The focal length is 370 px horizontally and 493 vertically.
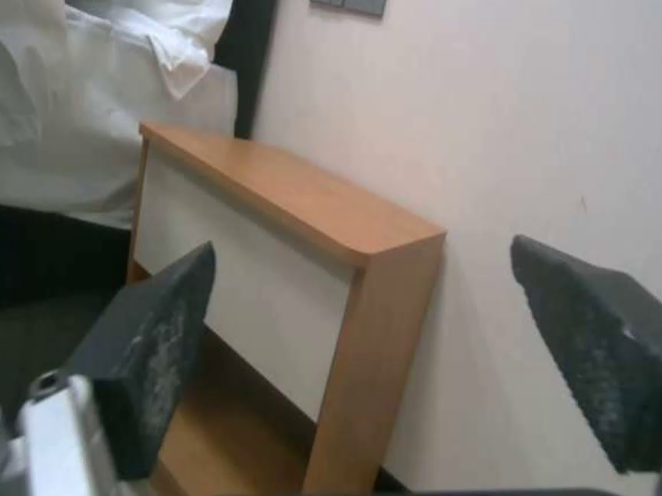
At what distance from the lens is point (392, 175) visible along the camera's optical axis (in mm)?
713

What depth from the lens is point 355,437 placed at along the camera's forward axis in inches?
21.31

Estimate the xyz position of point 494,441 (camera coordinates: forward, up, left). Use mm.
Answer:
(674, -266, -299)

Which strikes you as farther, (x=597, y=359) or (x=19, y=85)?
(x=19, y=85)

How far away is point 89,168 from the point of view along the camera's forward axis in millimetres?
565

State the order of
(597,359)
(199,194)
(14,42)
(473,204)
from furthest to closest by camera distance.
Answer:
1. (473,204)
2. (199,194)
3. (14,42)
4. (597,359)

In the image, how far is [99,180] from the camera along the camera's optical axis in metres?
0.58

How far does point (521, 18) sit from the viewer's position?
57.7 cm

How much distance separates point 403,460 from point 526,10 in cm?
66.0

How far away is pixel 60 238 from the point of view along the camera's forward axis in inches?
23.11

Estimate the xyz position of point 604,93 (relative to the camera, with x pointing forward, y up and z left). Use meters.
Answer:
(0.537, 0.171, -0.403)

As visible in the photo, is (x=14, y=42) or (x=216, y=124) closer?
(x=14, y=42)

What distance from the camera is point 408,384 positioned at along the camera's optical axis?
2.441 ft

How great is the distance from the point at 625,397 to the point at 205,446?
2.220 feet

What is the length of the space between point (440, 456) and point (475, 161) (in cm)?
43.2

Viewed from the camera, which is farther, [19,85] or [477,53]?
[477,53]

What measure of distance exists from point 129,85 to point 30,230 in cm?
22.3

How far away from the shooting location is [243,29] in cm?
78.0

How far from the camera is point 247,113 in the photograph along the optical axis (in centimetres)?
85.4

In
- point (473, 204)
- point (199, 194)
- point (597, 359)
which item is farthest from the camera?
point (473, 204)

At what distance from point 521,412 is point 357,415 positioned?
325 millimetres

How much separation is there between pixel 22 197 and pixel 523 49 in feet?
2.48

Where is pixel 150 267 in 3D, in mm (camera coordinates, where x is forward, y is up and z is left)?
(571, -22, 279)
